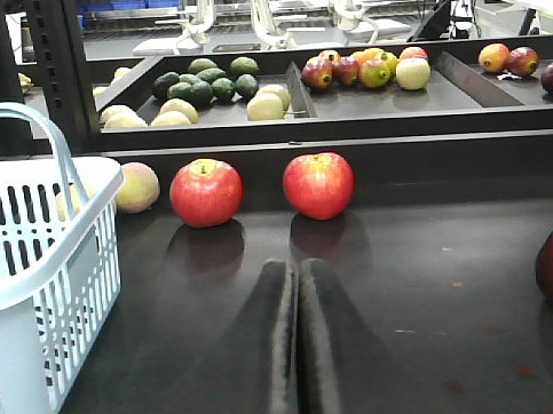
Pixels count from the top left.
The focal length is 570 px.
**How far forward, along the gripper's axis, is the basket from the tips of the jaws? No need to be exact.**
228 mm

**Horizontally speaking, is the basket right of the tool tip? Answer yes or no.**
No

